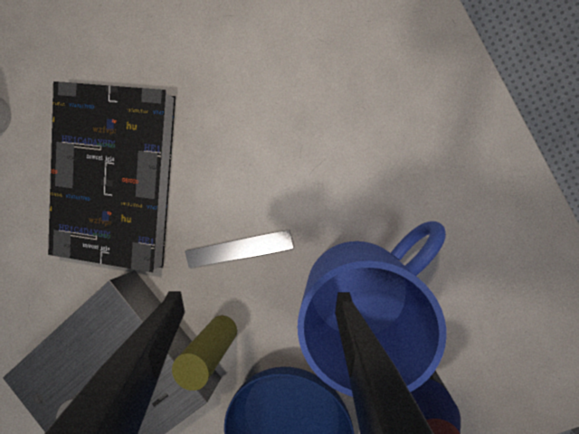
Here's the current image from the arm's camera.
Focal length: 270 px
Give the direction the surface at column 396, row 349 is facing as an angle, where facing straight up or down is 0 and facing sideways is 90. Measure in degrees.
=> 90
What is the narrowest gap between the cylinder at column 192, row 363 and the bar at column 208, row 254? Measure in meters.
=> 0.055
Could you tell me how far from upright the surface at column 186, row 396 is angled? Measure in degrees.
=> 90
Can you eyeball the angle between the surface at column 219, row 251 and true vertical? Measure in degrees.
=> 90
